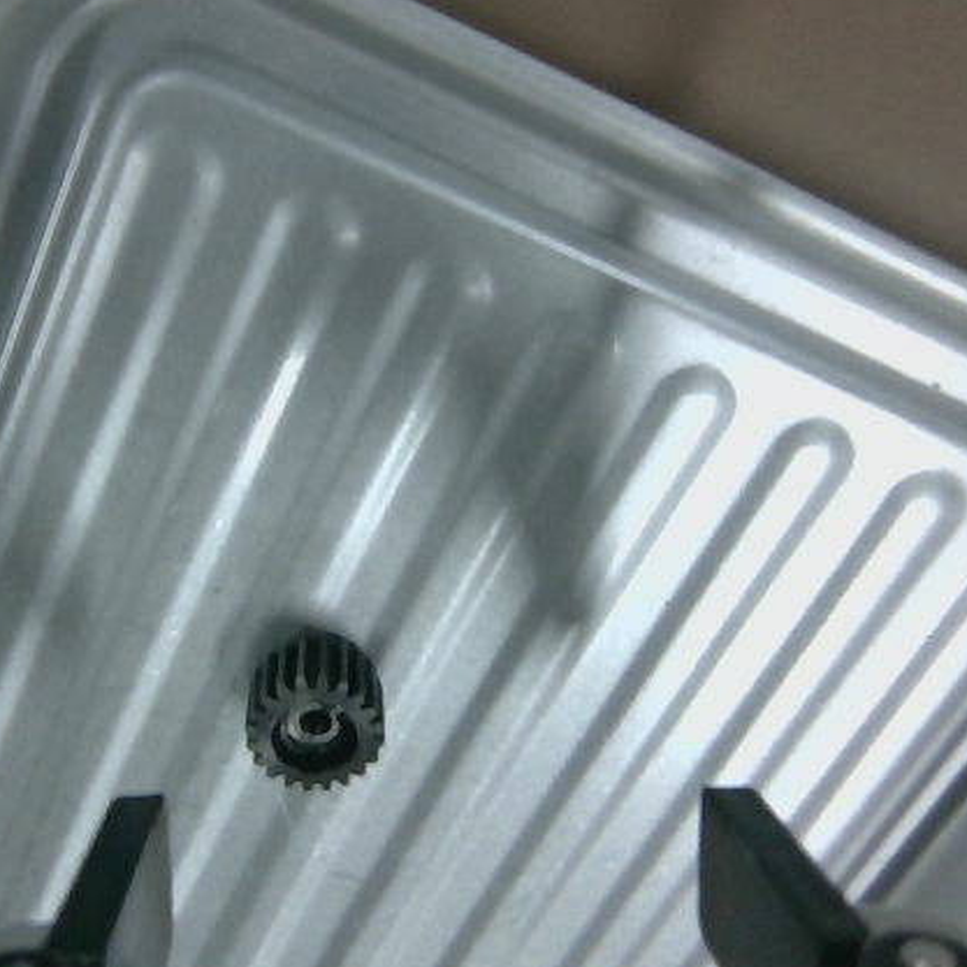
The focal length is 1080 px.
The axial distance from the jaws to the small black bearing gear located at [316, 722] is 0.7 cm.
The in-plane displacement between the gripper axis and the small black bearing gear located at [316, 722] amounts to 1.7 cm to the left and 1.4 cm up.
